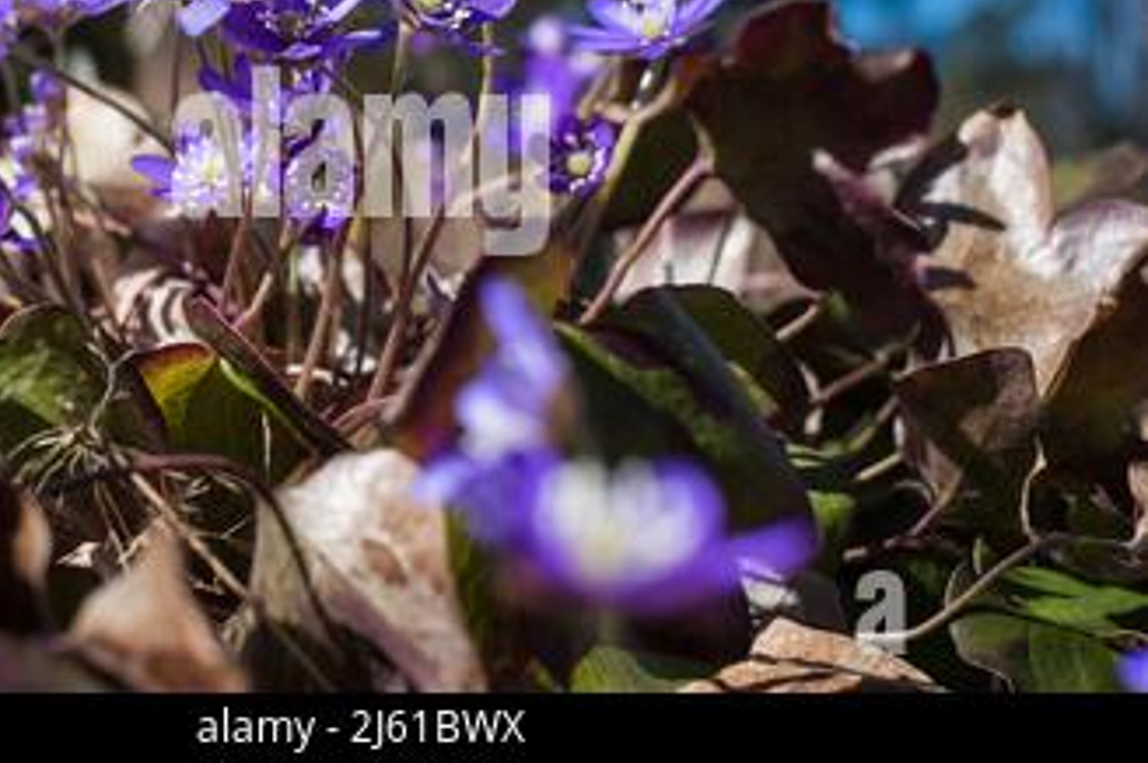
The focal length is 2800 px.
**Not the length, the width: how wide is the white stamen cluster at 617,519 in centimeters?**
1.0 centimeters

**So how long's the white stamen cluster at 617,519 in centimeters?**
1.4 centimeters

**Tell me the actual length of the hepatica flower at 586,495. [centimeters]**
2.7 centimeters

